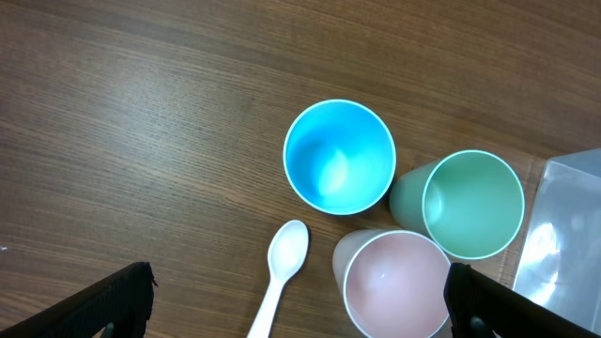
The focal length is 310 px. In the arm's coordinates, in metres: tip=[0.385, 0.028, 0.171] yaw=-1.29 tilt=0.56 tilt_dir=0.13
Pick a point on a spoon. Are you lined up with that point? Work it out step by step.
Spoon: pixel (286, 253)
Going straight down, the gripper lands at: (279, 226)
Error right in the image: about 0.006 m
Error up in the image: about -0.023 m
Image right, in the arm's axes = (cos(yaw), sin(yaw)) = (cos(-1.29), sin(-1.29)) = (0.277, -0.961)
Image up, in the arm's axes = (-sin(yaw), cos(yaw)) = (0.961, 0.277)
Move = error right * image right + error up * image up = 0.006 * (0.277, -0.961) + (-0.023) * (0.961, 0.277) = (-0.020, -0.012) m
New position = tip + move = (0.385, 0.028) + (-0.020, -0.012) = (0.365, 0.016) m
Distance to move = sqrt((-0.020)^2 + (-0.012)^2) = 0.023 m
Lined up (within 0.02 m)? 0.023 >= 0.02, so no
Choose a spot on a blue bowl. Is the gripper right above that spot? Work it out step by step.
Blue bowl: pixel (339, 144)
Going straight down, the gripper lands at: (279, 226)
Error right in the image: about 0.052 m
Error up in the image: about 0.075 m
Image right, in the arm's axes = (cos(yaw), sin(yaw)) = (cos(-1.29), sin(-1.29)) = (0.277, -0.961)
Image up, in the arm's axes = (-sin(yaw), cos(yaw)) = (0.961, 0.277)
Move = error right * image right + error up * image up = 0.052 * (0.277, -0.961) + 0.075 * (0.961, 0.277) = (0.086, -0.029) m
New position = tip + move = (0.385, 0.028) + (0.086, -0.029) = (0.471, -0.001) m
Distance to move = sqrt(0.086^2 + (-0.029)^2) = 0.091 m
Lined up (within 0.02 m)? 0.091 >= 0.02, so no
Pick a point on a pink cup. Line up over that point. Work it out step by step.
Pink cup: pixel (391, 264)
Going straight down, the gripper lands at: (279, 226)
Error right in the image: about 0.093 m
Error up in the image: about -0.029 m
Image right, in the arm's axes = (cos(yaw), sin(yaw)) = (cos(-1.29), sin(-1.29)) = (0.277, -0.961)
Image up, in the arm's axes = (-sin(yaw), cos(yaw)) = (0.961, 0.277)
Move = error right * image right + error up * image up = 0.093 * (0.277, -0.961) + (-0.029) * (0.961, 0.277) = (-0.002, -0.097) m
New position = tip + move = (0.385, 0.028) + (-0.002, -0.097) = (0.383, -0.069) m
Distance to move = sqrt((-0.002)^2 + (-0.097)^2) = 0.097 m
Lined up before the move (within 0.02 m)? 0.097 >= 0.02, so no
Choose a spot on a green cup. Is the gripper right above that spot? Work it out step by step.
Green cup: pixel (455, 197)
Going straight down, the gripper lands at: (279, 226)
Error right in the image: about 0.158 m
Error up in the image: about 0.028 m
Image right, in the arm's axes = (cos(yaw), sin(yaw)) = (cos(-1.29), sin(-1.29)) = (0.277, -0.961)
Image up, in the arm's axes = (-sin(yaw), cos(yaw)) = (0.961, 0.277)
Move = error right * image right + error up * image up = 0.158 * (0.277, -0.961) + 0.028 * (0.961, 0.277) = (0.071, -0.144) m
New position = tip + move = (0.385, 0.028) + (0.071, -0.144) = (0.456, -0.116) m
Distance to move = sqrt(0.071^2 + (-0.144)^2) = 0.161 m
Lined up (within 0.02 m)? 0.161 >= 0.02, so no
